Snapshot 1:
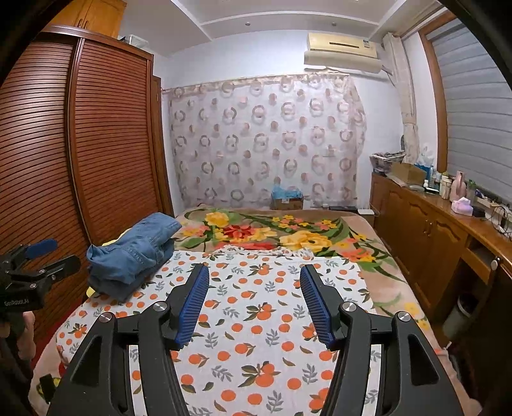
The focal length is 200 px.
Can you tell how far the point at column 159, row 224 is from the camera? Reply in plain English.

That's 20.9 in.

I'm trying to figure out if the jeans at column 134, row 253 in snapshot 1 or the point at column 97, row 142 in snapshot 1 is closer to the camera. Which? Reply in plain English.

The jeans at column 134, row 253 in snapshot 1 is closer to the camera.

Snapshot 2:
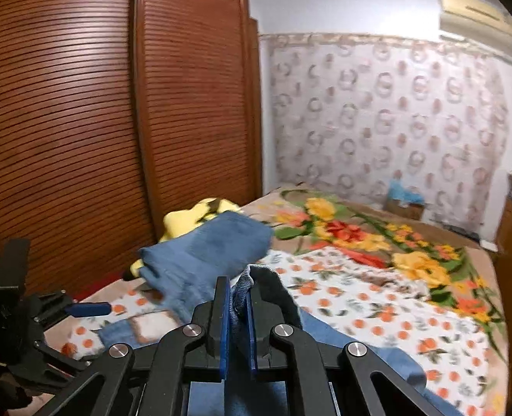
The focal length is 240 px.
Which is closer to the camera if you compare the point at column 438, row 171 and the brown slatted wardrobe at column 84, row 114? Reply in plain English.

The brown slatted wardrobe at column 84, row 114 is closer to the camera.

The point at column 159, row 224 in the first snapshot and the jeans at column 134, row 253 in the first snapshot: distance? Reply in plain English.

Looks like 5.6 in.

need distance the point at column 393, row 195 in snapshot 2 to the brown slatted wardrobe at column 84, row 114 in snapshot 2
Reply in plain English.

Roughly 77.2 in in a straight line.

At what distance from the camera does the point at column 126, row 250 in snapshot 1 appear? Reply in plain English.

Roughly 15.9 in from the viewpoint.

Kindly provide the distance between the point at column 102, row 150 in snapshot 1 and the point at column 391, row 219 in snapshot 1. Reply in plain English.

It comes to 89.5 in.

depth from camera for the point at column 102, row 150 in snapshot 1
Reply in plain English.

Roughly 30.9 in.

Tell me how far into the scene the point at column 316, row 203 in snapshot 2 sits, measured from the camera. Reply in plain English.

50.6 in or so.

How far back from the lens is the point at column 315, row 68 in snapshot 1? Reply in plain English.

Somewhere near 65.1 in.

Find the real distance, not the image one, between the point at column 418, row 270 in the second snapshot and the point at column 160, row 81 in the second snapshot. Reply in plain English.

Best guess: 47.5 in.

